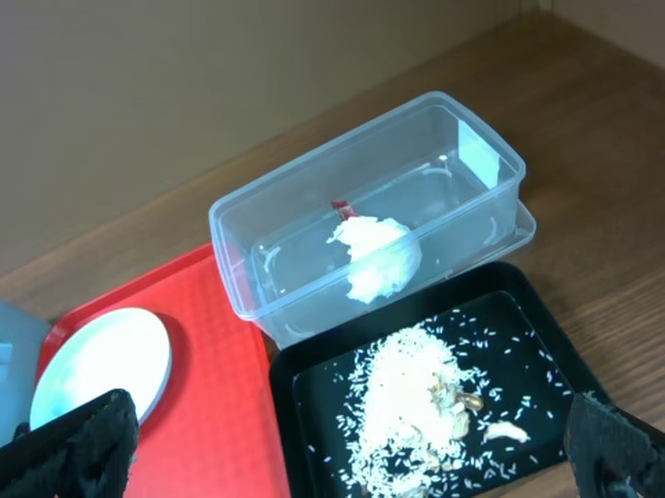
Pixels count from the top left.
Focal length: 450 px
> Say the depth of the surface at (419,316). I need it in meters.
I'd say 0.467 meters.
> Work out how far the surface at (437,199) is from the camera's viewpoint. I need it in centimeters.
About 55.6 centimeters from the camera.
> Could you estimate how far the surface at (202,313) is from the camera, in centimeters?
Maybe 57.2 centimeters.
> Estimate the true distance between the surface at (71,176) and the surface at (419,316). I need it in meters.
Estimated: 0.570 meters.
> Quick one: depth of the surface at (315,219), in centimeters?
59.0 centimeters from the camera.
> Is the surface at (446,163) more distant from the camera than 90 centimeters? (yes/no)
No.
